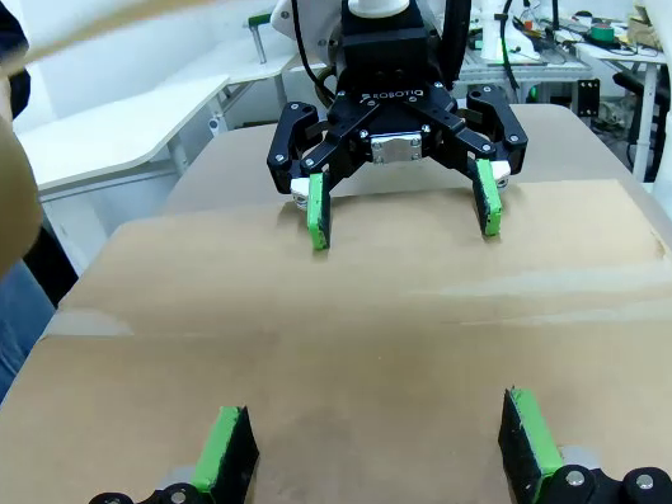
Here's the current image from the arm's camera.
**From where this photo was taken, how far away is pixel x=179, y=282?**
About 25.3 cm

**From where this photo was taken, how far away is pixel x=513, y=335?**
About 18.2 cm

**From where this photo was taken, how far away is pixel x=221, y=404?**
About 17.2 cm

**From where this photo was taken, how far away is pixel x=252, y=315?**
About 21.1 cm

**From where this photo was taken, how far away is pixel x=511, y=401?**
About 12.9 cm

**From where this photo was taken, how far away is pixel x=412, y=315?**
About 19.9 cm

